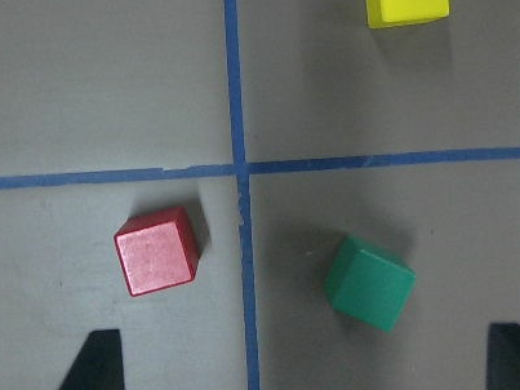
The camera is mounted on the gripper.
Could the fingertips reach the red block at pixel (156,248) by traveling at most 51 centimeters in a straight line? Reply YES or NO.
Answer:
YES.
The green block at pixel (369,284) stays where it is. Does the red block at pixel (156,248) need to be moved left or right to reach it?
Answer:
right
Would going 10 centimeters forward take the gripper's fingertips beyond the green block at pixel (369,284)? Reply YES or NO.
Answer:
NO.
